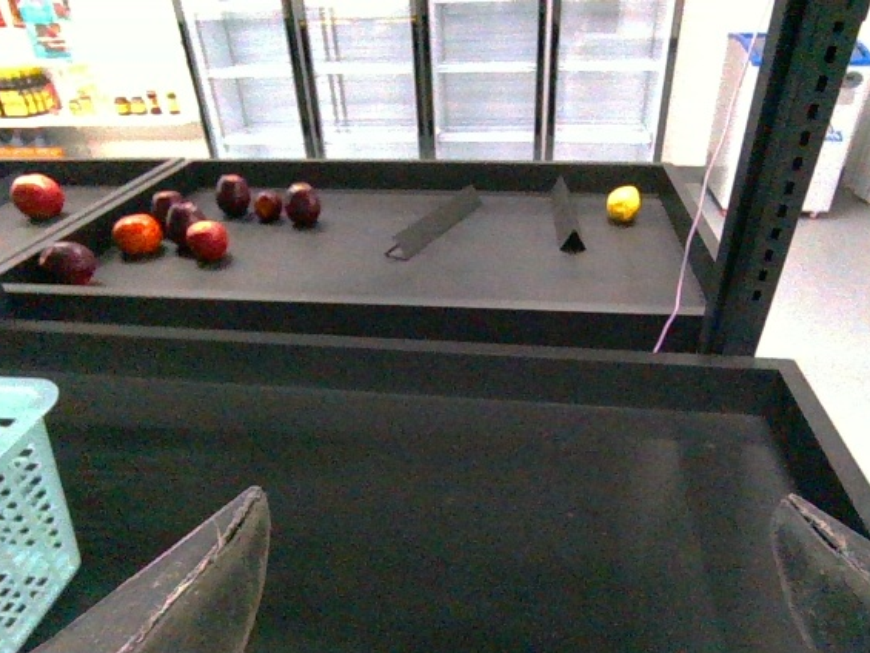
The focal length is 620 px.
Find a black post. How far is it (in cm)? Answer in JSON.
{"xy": [810, 45], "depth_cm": 57.5}
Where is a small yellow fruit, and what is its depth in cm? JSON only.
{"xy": [625, 199], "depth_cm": 133.5}
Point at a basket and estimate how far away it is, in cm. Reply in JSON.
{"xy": [26, 542], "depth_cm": 47.5}
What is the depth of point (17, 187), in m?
1.415
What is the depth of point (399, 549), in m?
0.597
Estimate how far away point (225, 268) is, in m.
1.174
